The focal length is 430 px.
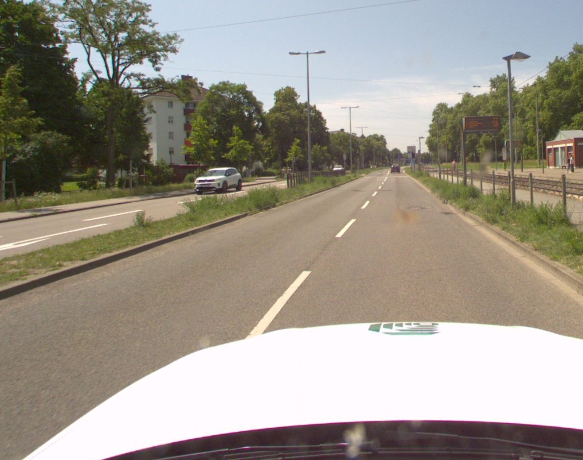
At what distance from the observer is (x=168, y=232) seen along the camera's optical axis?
10.7 metres

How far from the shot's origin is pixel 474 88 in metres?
22.1

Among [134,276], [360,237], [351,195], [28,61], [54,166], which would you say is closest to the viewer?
[134,276]

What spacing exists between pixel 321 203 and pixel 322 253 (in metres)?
10.5

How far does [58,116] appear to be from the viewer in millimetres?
32015

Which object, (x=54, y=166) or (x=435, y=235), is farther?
(x=54, y=166)

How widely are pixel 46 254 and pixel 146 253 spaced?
1528mm

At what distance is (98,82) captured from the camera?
36.1 meters

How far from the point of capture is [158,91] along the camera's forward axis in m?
37.7

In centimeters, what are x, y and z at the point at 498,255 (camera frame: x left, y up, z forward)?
(-338, -46, 660)

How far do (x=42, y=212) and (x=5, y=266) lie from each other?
14.4 m

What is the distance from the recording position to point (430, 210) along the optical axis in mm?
14204

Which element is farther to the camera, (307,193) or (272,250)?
(307,193)

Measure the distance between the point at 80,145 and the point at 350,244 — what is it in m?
39.3

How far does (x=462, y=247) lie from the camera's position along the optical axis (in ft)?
24.7

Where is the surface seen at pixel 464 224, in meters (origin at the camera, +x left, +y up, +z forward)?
(-4.40, 0.07, 10.33)

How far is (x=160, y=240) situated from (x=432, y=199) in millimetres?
12114

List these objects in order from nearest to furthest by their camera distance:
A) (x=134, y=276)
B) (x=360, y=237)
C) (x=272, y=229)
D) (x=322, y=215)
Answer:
(x=134, y=276), (x=360, y=237), (x=272, y=229), (x=322, y=215)

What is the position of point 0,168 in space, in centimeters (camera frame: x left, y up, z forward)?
(1482, 355, 2714)

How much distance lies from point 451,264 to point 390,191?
19.3 m

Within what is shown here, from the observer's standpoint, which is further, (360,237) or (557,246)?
(360,237)

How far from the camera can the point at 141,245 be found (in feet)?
29.8

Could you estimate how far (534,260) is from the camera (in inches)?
235
